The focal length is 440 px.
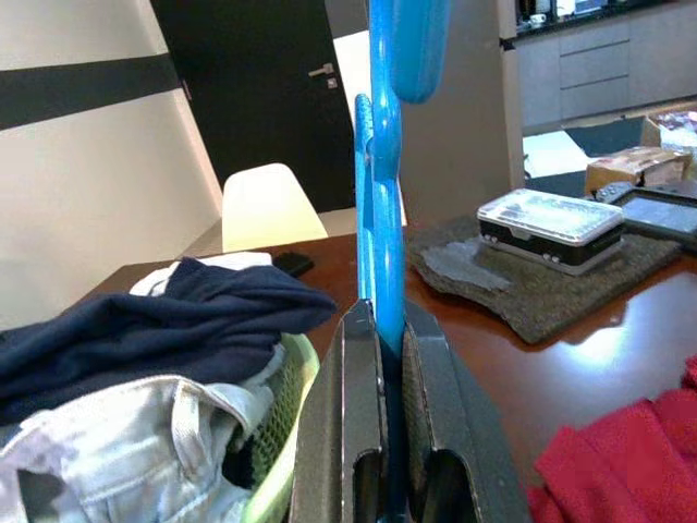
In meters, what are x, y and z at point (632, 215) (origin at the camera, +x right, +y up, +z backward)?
(0.328, 0.048, -0.511)

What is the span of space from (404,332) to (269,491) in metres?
0.194

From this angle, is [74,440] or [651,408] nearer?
[74,440]

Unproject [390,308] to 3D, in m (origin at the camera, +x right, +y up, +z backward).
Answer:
(0.008, -0.011, -0.090)

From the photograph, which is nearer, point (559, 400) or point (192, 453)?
point (192, 453)

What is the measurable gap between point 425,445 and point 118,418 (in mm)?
176

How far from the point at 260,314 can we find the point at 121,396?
0.323 ft

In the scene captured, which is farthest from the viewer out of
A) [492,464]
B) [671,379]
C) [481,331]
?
[481,331]

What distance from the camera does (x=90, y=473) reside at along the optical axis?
0.603ft

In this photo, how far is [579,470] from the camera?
25.5 cm

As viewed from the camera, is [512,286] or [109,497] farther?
[512,286]

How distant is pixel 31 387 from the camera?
0.216 metres

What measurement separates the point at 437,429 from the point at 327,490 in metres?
0.019

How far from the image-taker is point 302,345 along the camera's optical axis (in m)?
0.337

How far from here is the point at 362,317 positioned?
0.095 meters

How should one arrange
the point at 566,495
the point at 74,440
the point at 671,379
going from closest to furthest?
the point at 74,440
the point at 566,495
the point at 671,379

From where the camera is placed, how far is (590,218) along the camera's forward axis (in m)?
0.463

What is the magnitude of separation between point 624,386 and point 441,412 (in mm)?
345

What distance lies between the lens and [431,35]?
0.274ft

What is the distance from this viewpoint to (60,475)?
0.590ft

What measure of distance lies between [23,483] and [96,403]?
37 mm

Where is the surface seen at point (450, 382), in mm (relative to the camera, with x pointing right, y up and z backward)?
(17, -22, -75)

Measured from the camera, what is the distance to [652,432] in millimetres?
262
